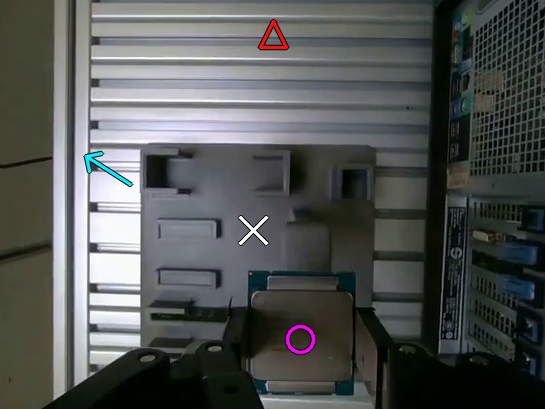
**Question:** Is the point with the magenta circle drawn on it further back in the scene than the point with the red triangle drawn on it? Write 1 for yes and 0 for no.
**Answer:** 0

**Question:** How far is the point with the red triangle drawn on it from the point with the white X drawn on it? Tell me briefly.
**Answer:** About 18.4cm, straight-line.

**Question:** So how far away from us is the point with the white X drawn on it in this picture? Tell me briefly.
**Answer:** About 35.7cm.

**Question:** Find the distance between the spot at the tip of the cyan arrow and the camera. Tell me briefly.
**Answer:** Its depth is about 36.8cm.

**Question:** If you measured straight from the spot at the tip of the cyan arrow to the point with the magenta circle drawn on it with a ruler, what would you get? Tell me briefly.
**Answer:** Close to 30.2cm.

